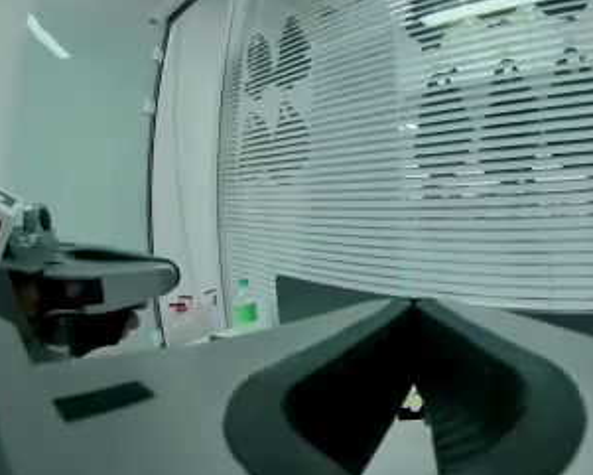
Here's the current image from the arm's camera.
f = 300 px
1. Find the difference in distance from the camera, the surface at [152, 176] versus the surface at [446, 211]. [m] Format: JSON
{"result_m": 1.20}
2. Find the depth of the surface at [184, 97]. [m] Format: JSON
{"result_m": 1.76}
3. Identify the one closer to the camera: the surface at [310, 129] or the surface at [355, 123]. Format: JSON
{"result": "surface at [355, 123]"}
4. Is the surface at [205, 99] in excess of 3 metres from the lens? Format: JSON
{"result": false}
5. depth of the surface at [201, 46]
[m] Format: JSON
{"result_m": 1.51}
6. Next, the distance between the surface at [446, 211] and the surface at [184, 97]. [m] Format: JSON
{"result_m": 1.73}
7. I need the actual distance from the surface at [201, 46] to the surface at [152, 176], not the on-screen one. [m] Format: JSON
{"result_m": 0.77}
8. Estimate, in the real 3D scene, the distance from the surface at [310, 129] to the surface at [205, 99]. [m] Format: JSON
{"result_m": 0.97}
